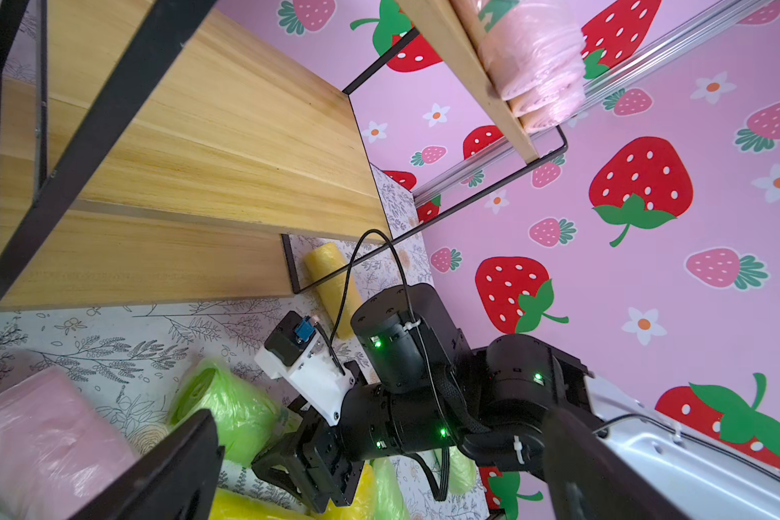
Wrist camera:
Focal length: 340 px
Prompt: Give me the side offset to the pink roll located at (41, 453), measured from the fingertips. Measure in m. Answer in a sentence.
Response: The lateral offset of the pink roll located at (41, 453) from the gripper fingertips is 0.235 m left.

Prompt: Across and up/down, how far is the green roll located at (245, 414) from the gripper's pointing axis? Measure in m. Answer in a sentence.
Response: To center the green roll located at (245, 414) on the tool axis, the gripper moves 0.127 m left and 0.187 m down.

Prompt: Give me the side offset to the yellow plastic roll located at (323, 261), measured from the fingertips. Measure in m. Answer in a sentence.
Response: The lateral offset of the yellow plastic roll located at (323, 261) from the gripper fingertips is 0.090 m left.

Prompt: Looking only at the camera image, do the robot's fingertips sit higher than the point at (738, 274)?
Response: No.

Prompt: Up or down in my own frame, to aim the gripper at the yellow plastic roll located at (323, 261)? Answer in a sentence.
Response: In the gripper's own frame, the vertical direction toward the yellow plastic roll located at (323, 261) is down.

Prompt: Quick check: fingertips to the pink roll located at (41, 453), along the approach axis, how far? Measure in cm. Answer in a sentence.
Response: To be level with the pink roll located at (41, 453), the gripper must still advance 7.8 cm.

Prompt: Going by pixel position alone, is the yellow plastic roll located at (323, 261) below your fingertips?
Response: No.

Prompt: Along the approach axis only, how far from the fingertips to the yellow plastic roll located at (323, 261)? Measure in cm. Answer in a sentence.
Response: Moving straight along its axis, the tool tip reaches the level of the yellow plastic roll located at (323, 261) after 34.8 cm.

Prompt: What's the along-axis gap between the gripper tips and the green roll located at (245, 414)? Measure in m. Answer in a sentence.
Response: The approach depth from the fingertips to the green roll located at (245, 414) is about 0.139 m.

